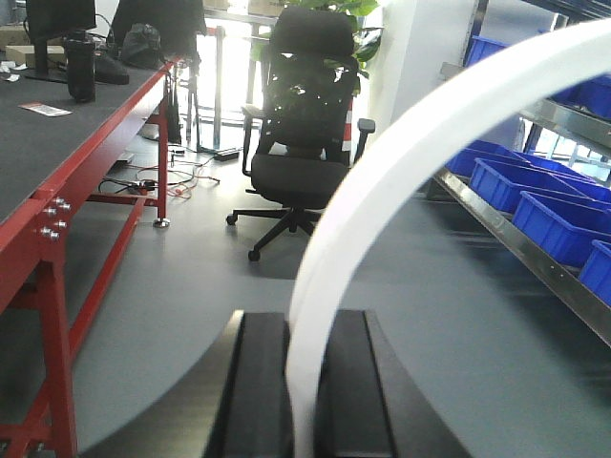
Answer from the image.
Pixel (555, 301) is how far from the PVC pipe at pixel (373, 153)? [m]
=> approximately 2.50 m
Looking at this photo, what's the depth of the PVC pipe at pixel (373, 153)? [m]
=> approximately 0.09 m
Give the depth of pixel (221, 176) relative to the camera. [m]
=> approximately 3.01 m
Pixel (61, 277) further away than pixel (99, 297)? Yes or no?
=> no
